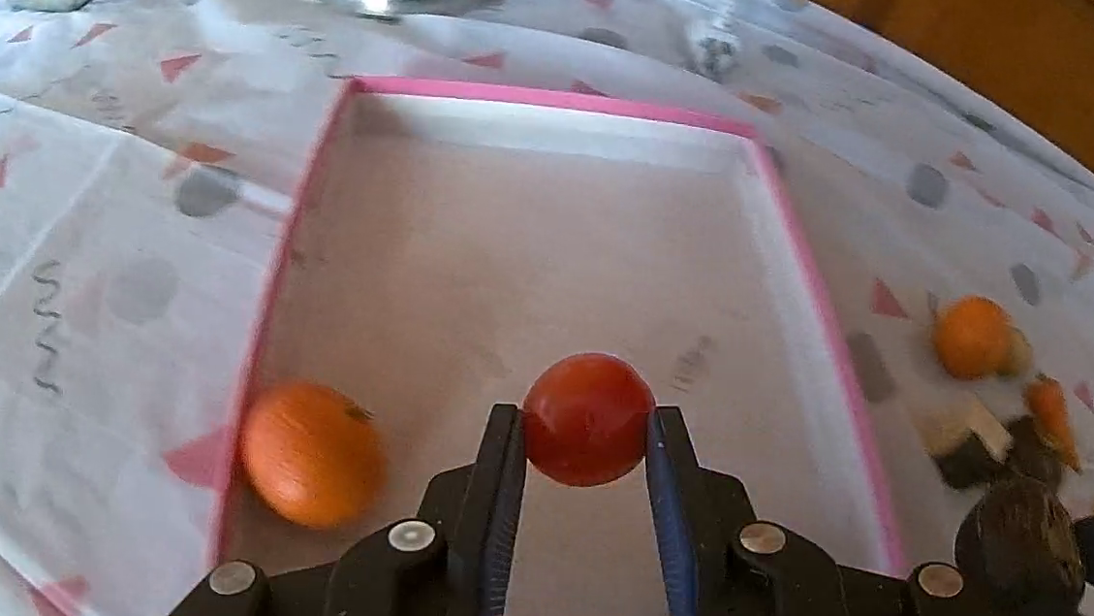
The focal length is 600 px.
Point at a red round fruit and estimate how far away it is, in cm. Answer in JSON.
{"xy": [589, 405], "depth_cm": 11.9}
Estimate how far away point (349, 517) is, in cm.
13.4
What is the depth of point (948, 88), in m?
0.427
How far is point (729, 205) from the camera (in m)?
0.270
